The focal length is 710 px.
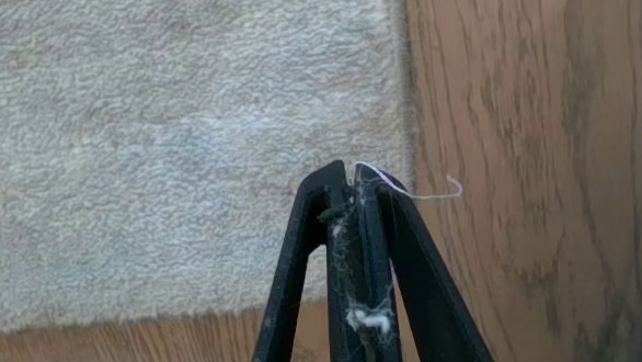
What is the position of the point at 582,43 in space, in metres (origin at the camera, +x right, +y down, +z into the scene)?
(0.152, -0.080, 0.429)

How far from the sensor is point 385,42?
0.417m

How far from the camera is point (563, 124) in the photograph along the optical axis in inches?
17.56

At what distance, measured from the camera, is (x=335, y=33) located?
41.5cm

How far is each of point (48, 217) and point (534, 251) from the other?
31.9 centimetres

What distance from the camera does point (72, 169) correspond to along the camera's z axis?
444 mm

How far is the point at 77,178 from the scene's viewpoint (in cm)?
44.6

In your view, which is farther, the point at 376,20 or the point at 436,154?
the point at 436,154

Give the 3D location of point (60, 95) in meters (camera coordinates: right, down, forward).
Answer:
(-0.157, -0.051, 0.428)

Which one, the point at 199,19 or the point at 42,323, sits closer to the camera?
the point at 199,19

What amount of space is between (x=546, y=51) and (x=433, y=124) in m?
0.077

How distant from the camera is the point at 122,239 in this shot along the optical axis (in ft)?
1.501

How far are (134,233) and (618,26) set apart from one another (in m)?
0.318

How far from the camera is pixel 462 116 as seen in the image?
0.445 metres

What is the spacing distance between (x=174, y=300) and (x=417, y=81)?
20.9cm

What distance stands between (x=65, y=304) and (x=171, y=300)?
7.5 centimetres

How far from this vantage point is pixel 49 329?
482 millimetres

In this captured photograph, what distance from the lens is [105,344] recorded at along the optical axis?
1.638 ft

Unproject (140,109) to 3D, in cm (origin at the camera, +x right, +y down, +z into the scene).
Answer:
(-10.9, -4.3, 43.0)

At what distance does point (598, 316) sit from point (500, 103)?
169 millimetres

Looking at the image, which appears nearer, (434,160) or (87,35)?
(87,35)
